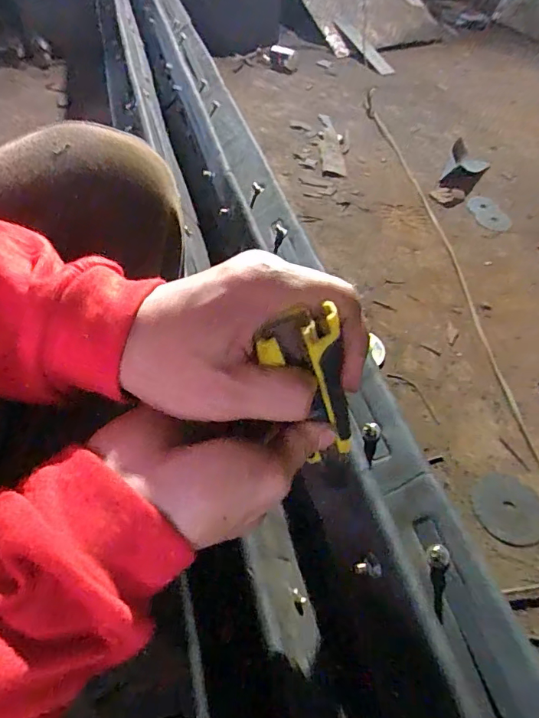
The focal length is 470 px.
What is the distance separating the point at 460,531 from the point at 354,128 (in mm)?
1380

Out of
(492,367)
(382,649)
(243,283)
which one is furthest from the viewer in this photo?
(492,367)

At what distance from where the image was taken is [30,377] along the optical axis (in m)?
0.210

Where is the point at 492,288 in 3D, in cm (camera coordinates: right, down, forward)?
(45.2, -14.2, 94.6)

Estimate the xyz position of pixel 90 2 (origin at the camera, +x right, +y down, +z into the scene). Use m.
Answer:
(-0.561, -1.119, 1.465)

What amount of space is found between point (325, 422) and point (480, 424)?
0.582 meters

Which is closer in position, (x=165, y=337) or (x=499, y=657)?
(x=165, y=337)

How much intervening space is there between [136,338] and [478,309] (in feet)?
2.810

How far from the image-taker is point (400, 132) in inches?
56.67

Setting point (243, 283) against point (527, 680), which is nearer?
point (243, 283)

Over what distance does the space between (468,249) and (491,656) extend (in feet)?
2.932

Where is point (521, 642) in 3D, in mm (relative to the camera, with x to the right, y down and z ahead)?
(157, 176, 290)

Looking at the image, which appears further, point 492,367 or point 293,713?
point 492,367

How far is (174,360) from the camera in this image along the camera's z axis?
194mm

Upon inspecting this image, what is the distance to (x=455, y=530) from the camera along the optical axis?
33.9cm

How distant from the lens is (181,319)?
0.191 meters

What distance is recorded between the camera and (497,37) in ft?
6.683

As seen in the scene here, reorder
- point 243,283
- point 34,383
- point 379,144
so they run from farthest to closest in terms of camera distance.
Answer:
point 379,144 > point 34,383 > point 243,283

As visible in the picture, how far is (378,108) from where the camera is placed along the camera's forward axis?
1.449m

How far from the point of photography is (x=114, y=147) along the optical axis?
0.291 m

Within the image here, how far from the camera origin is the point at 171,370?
0.641 ft

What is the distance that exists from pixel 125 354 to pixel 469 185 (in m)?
1.238

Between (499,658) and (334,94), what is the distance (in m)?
1.720
